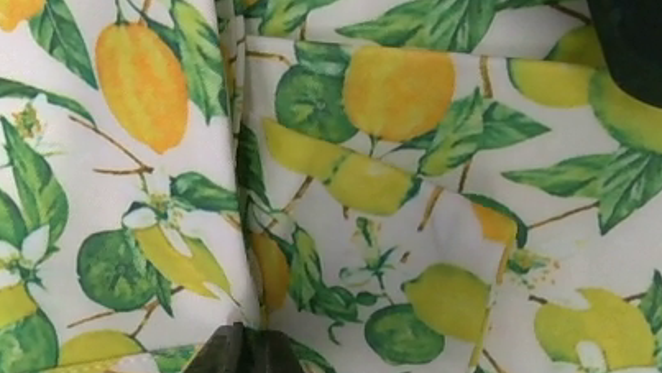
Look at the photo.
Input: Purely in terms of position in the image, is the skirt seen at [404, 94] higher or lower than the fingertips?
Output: Higher.
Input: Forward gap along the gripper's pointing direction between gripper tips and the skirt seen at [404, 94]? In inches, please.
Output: 0.8 inches.
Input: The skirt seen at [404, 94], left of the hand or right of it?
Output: Right.
